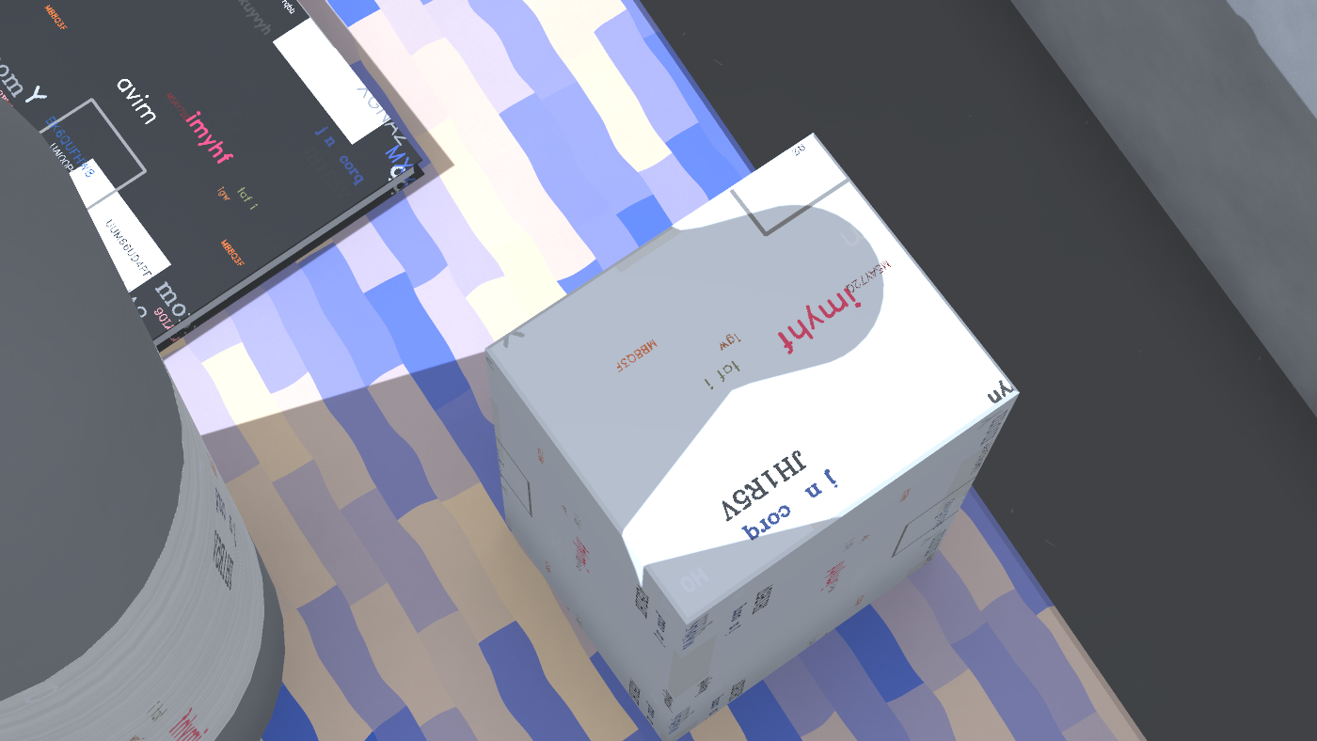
The box at 740,434 and the point at 1310,90 differ in depth, and the closer of them is the box at 740,434.
From the box at 740,434 to the point at 873,572 it is 94 millimetres.
The depth of the point at 873,572 is 555 millimetres.
From the viewpoint of this photo, the point at 171,190 is 613 millimetres away.
The point at 831,559 appears at a camera distance of 503 millimetres.
